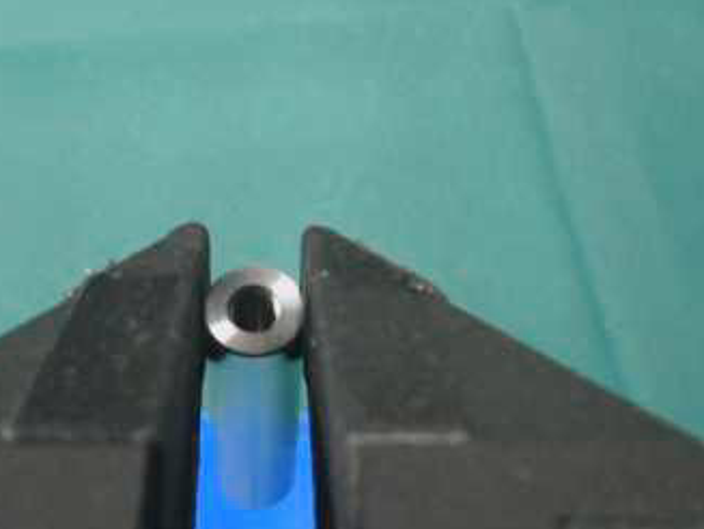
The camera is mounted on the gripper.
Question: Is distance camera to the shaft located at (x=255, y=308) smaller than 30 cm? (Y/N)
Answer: Y

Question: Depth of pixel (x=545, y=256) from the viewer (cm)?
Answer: Close to 31.7 cm.

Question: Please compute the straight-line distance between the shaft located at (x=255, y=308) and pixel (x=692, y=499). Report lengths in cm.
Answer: Close to 6.8 cm.

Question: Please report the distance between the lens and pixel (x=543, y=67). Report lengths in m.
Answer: Looks like 0.347 m.

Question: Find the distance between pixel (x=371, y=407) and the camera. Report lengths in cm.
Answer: Looks like 10.5 cm.

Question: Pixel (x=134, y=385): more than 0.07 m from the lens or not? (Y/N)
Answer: Y

